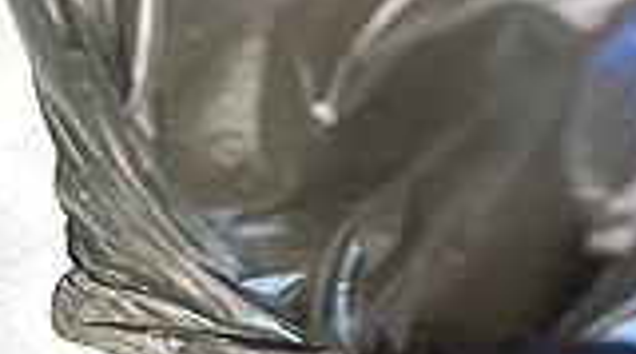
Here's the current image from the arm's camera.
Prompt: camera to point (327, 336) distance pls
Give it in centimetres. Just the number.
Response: 14.0

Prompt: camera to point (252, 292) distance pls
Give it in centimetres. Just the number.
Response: 14.1

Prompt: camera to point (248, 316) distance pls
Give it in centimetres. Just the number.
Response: 14.6

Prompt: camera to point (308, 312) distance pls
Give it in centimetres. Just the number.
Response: 13.9

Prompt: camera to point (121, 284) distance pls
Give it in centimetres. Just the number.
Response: 16.4

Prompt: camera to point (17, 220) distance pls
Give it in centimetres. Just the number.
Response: 54.6

